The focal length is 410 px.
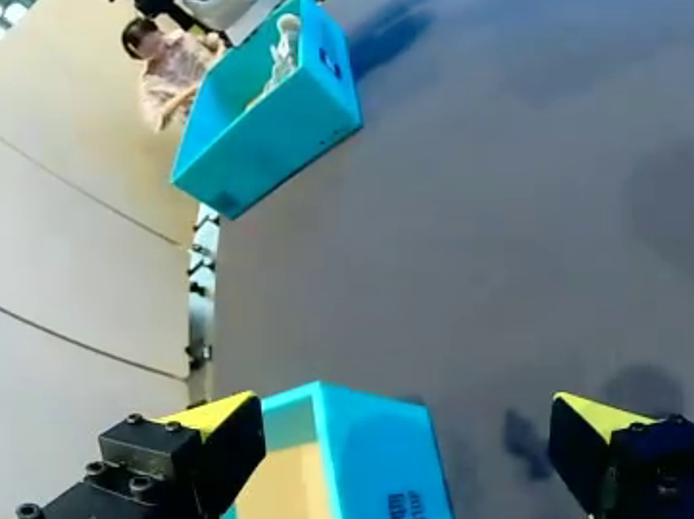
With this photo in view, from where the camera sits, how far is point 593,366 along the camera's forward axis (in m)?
0.27

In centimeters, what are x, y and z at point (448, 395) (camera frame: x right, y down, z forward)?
(8.8, 12.2, 34.2)

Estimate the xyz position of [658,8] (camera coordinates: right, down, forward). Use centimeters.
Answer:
(38.5, -32.6, 33.0)

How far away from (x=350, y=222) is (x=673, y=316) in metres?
0.38

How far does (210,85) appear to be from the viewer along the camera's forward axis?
82.6cm

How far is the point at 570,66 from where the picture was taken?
1.285 feet

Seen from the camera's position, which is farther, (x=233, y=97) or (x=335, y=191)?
(x=233, y=97)

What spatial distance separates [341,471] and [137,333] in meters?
1.83

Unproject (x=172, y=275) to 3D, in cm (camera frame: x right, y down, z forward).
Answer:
(-97.9, 9.5, 212.1)

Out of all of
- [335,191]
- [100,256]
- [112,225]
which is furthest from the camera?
[112,225]

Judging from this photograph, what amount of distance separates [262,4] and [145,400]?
1.66m

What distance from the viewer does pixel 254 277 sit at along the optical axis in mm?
603

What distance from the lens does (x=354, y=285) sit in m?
0.47

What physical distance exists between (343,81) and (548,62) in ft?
1.06

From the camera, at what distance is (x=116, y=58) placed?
85.63 inches

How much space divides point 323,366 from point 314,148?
332 millimetres

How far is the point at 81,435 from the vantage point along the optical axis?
4.040ft

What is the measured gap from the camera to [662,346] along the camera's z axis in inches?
9.37

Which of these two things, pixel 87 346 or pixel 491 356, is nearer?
pixel 491 356

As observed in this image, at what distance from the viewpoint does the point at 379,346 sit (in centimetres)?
41.2

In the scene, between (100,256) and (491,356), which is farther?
(100,256)

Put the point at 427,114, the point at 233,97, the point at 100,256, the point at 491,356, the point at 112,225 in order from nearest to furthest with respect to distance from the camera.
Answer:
the point at 491,356
the point at 427,114
the point at 233,97
the point at 100,256
the point at 112,225

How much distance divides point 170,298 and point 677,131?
2192mm
